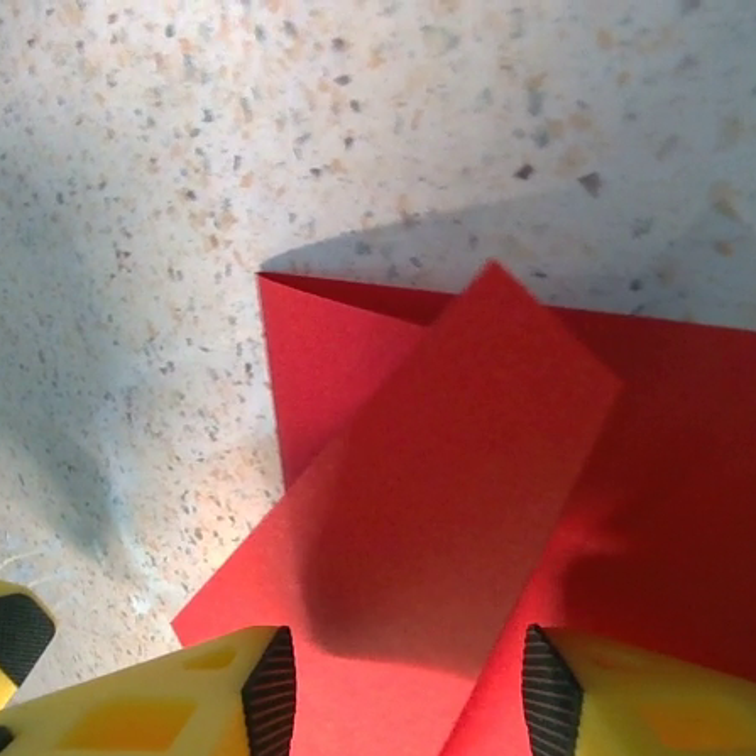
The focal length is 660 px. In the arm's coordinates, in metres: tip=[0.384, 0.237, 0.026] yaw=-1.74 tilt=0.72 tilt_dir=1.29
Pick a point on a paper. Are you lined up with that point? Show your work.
Paper: at (394, 557)
Where the gripper would land, going straight down: (421, 648)
Error right in the picture ≈ -0.005 m
Error up in the picture ≈ 0.013 m
Picture right, in the arm's axes = (cos(yaw), sin(yaw)) = (cos(-1.74), sin(-1.74)) = (-0.168, -0.986)
Picture up, in the arm's axes = (-sin(yaw), cos(yaw)) = (0.986, -0.168)
Move = error right × picture right + error up × picture up = -0.005 × (-0.168, -0.986) + 0.013 × (0.986, -0.168) = (0.014, 0.003) m
Target = tip + move = (0.384, 0.237) + (0.014, 0.003) = (0.398, 0.240) m
Distance to move = √(0.014² + 0.003²) = 0.014 m
Lined up (within 0.02 m)? 0.014 < 0.02, so yes
